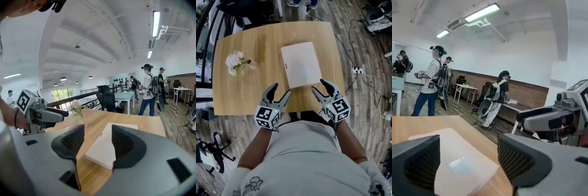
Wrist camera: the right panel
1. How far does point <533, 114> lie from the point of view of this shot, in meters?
Roughly 0.245 m from the viewpoint.
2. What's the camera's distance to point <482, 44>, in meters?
3.998 m, roughly.
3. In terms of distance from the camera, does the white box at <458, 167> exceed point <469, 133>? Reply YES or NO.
NO
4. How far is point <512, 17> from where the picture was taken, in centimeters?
Point <512, 17> sits about 233.5 cm away.
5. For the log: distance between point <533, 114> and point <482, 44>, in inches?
About 177.3 in, straight-line.
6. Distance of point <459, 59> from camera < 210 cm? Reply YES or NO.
NO
